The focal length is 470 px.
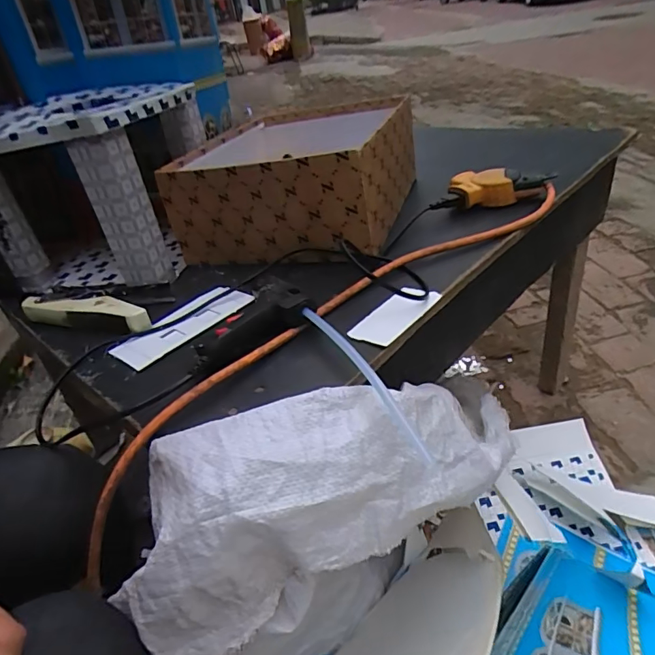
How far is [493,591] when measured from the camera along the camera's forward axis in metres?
0.45

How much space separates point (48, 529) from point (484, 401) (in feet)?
1.50

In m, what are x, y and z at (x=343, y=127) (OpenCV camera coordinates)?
(0.024, -0.308, 0.721)

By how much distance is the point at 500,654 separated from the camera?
496mm

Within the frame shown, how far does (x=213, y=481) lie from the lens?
295mm

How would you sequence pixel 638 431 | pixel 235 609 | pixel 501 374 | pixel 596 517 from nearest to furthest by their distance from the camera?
pixel 235 609, pixel 596 517, pixel 638 431, pixel 501 374

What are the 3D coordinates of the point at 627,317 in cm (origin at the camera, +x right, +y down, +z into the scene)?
(69.4, -2.5, 109.9)

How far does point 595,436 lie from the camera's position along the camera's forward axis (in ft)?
2.90

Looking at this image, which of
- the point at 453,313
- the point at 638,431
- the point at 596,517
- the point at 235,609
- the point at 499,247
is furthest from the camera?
the point at 638,431

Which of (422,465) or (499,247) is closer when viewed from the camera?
(422,465)

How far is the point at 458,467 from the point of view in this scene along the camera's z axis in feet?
1.17

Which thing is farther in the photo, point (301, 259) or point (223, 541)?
point (301, 259)

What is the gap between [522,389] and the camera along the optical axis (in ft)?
3.28

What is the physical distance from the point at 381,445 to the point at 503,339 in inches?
34.13

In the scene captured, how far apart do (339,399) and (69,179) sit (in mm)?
531

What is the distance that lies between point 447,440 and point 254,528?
0.516 feet

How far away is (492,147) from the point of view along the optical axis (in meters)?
0.80

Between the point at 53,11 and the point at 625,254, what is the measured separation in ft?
4.44

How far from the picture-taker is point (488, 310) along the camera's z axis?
57.7 cm

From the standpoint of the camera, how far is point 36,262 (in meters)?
0.55

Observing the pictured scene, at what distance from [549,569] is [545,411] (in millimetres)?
475

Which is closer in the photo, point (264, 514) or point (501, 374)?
point (264, 514)

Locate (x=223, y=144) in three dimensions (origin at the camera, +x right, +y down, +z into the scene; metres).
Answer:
(-0.141, -0.248, 0.636)
